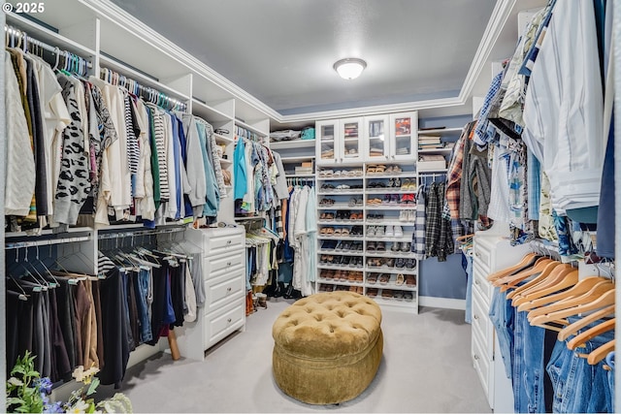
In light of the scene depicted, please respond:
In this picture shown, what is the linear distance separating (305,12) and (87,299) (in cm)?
227

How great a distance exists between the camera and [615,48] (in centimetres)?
51

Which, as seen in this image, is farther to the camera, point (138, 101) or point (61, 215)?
point (138, 101)

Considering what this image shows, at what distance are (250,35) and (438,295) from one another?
3458 mm

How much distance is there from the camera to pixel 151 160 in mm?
2047

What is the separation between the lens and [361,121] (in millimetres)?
3762

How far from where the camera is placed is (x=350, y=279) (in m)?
3.87

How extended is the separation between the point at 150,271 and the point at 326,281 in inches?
89.2

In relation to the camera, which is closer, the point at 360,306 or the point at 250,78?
the point at 360,306

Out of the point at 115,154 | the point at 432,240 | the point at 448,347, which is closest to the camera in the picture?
the point at 115,154

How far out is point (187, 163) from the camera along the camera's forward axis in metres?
2.30

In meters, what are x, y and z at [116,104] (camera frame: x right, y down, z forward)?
(-1.10, -0.58, 1.81)

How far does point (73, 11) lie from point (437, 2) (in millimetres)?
2232

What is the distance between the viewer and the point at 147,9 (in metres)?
2.26

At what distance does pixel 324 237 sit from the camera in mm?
3979

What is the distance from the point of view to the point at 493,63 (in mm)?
2279

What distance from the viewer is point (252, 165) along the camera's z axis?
3277 mm

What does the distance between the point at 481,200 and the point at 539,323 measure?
1174 mm

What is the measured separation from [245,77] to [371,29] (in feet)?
4.97

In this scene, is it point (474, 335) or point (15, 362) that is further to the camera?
point (474, 335)

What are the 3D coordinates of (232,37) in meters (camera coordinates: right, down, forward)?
(-0.65, -1.40, 2.63)

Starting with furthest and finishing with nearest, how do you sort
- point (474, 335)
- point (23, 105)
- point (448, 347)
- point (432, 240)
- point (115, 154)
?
point (432, 240), point (448, 347), point (474, 335), point (115, 154), point (23, 105)

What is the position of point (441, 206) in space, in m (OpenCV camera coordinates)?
(1.39, -0.01, 3.36)
